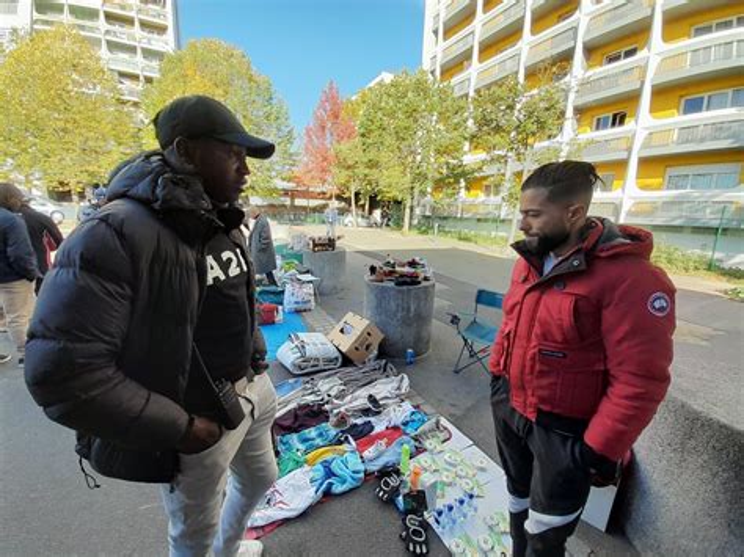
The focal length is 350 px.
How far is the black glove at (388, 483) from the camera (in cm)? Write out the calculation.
Endpoints: (393, 466), (386, 503)
Real size ≈ 26.9 cm
Size in pixels = √((393 − 386)² + (503 − 466)²) = 38 px
Depth = focal length × real size / size in pixels = 350 × 26.9 / 38 = 247.8 cm
